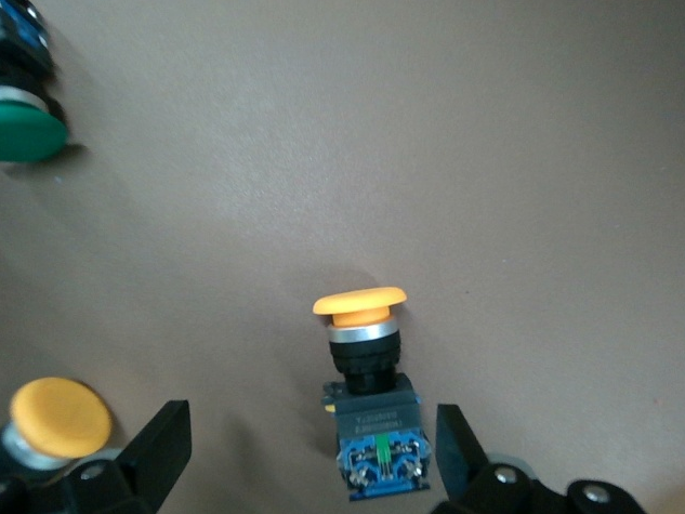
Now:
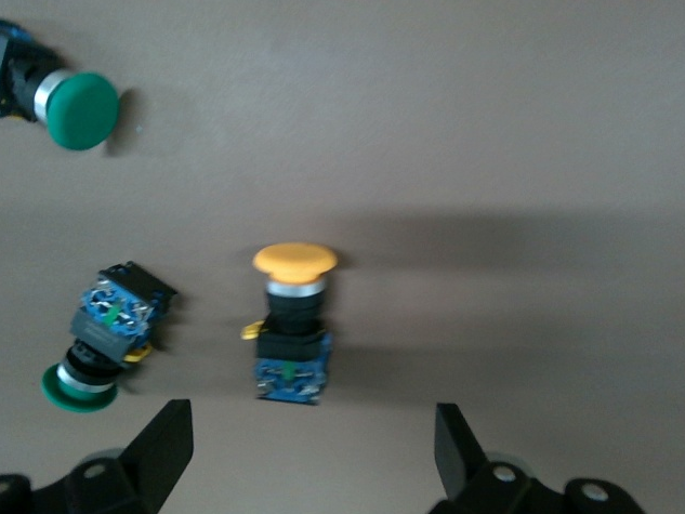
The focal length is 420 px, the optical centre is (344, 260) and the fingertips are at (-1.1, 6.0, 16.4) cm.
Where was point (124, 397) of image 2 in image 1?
out of view
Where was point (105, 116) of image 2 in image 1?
[35, 148]
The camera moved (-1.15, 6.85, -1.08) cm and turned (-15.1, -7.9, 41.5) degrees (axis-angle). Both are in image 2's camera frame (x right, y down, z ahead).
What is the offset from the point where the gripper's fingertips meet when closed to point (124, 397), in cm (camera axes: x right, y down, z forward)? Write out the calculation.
In image 1: out of view, so can't triangulate
Depth by eye ≈ 25.7 cm
Right of the camera ≈ -13.6 cm
Down from the camera ≈ 8.5 cm
Offset = (right, down, depth) - fingertips = (-13.6, 8.5, 25.7) - (-1.1, 6.0, 16.4) = (-12.5, 2.5, 9.3) cm
Between the fingers? no
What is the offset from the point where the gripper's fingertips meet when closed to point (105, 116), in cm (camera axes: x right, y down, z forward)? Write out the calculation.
In image 1: (35, 148)
Lens distortion: small
With the camera's turn undone = (35, 148) rotated by (15.1, 7.9, -41.5) degrees = (72, 256)
Parallax in y = 256 - 116 = 140 px
Pixels from centre = 256 - 260 = -4 px
Depth = (focal length * move down - pixels from centre * move ahead) / parallax = (420 * 6.85 - (-4) * (-1.08)) / 140 = (2877 - 4.32) / 140 = 2872.68 / 140 = 20.5 cm
Right of the camera ≈ -11.8 cm
Down from the camera ≈ -7.2 cm
Offset = (right, down, depth) - fingertips = (-11.8, -7.2, 20.5) - (-1.1, 6.0, 16.4) = (-10.7, -13.2, 4.1) cm
Between the fingers? no
